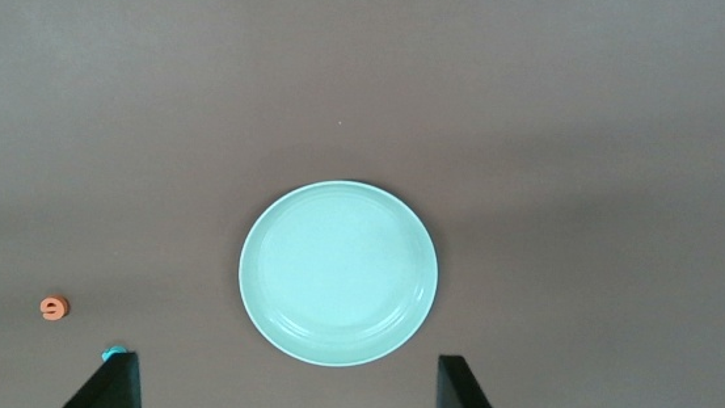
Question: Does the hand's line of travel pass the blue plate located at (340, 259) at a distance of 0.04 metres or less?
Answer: no

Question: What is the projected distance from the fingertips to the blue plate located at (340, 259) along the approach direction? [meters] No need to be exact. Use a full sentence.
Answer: The axial distance from the jaws to the blue plate located at (340, 259) is 0.36 metres.

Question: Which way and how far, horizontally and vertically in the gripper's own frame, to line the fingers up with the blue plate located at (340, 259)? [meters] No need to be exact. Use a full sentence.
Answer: The alignment correction needed for the blue plate located at (340, 259) in the gripper's frame is 0.03 metres right and 0.06 metres down.

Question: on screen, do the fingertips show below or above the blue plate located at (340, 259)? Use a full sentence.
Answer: The fingertips appear below the blue plate located at (340, 259) in the shot.

